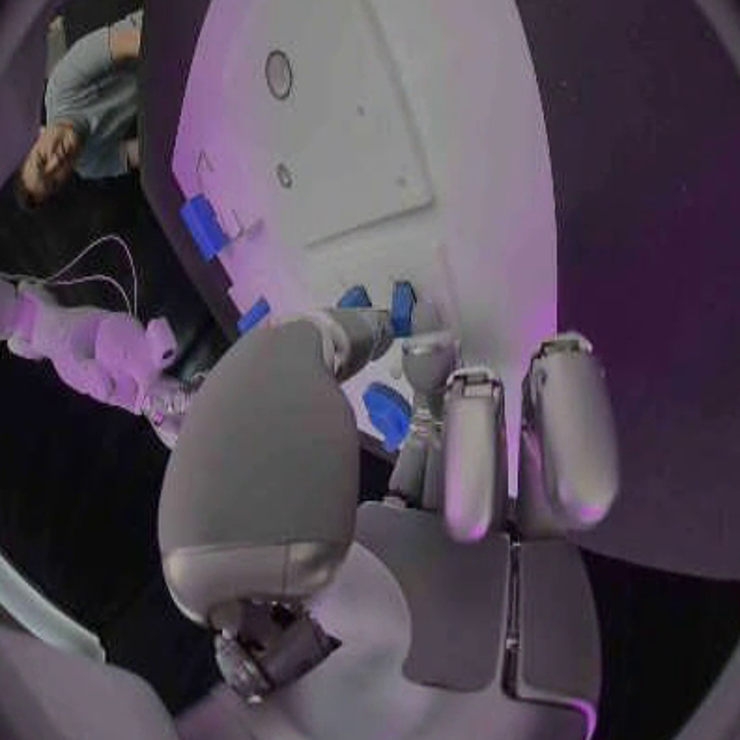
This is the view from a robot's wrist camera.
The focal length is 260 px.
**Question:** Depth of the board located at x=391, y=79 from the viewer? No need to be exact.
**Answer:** around 0.07 meters

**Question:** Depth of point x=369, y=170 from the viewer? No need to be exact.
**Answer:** around 0.10 meters

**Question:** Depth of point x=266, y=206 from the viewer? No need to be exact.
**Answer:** around 0.18 meters

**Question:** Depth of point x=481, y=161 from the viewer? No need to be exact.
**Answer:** around 0.08 meters

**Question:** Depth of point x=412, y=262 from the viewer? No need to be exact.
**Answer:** around 0.13 meters

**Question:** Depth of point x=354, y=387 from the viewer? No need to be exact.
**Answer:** around 0.29 meters

